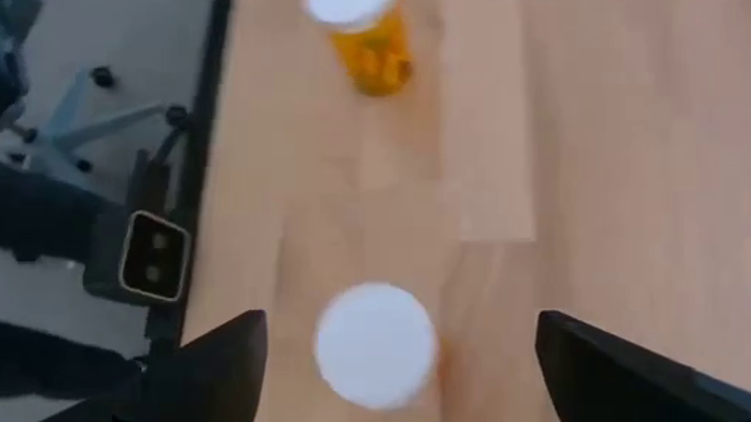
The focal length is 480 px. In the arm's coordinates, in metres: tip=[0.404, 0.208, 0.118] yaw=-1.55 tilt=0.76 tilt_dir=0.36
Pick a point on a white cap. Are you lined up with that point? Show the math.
White cap: at (376, 344)
Spot straight below the gripper: (465, 374)
Offset right in the picture ~ -0.025 m
Offset up in the picture ~ 0.007 m
Picture right, in the arm's axes = (cos(yaw), sin(yaw)) = (cos(-1.55), sin(-1.55)) = (0.021, -1.000)
Picture up, in the arm's axes = (-sin(yaw), cos(yaw)) = (1.000, 0.021)
Move = offset right * picture right + offset up * picture up = -0.025 * (0.021, -1.000) + 0.007 * (1.000, 0.021) = (0.006, 0.025) m
Goal = tip + move = (0.404, 0.208) + (0.006, 0.025) = (0.410, 0.233) m
Length of the move = sqrt(0.006**2 + 0.025**2) = 0.026 m
Lined up (within 0.02 m)? 0.026 >= 0.02, so no
